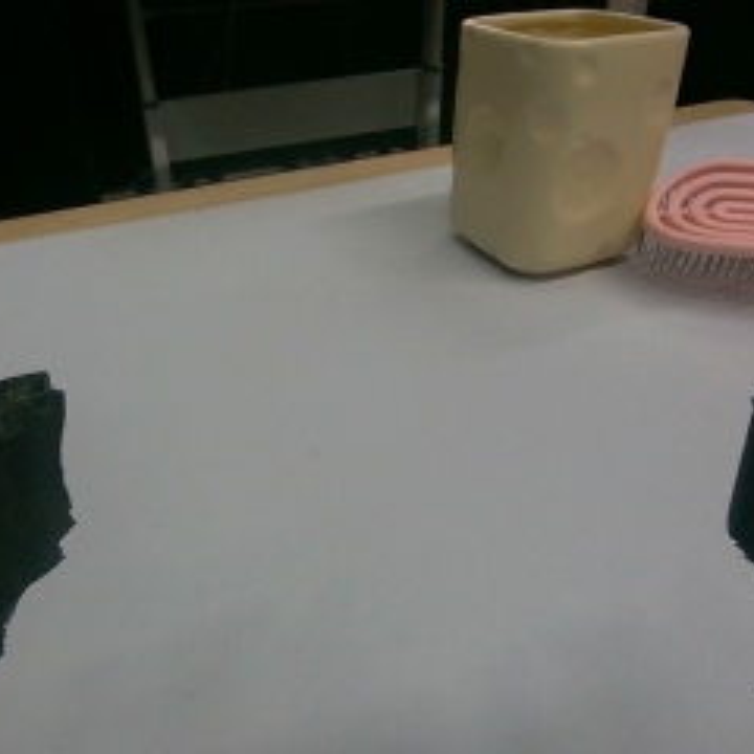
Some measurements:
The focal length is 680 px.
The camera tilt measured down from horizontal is 35°.
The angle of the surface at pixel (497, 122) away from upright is 1°.
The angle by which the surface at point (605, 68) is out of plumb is 5°.
